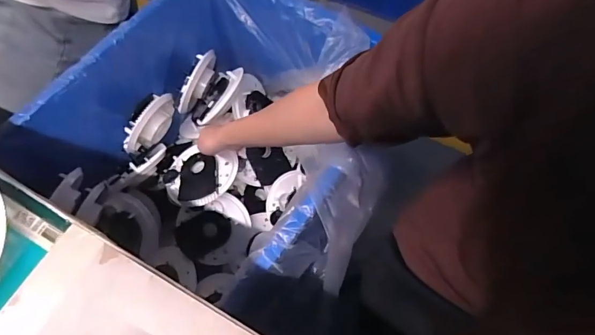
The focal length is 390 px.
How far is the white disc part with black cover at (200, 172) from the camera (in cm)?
63.5
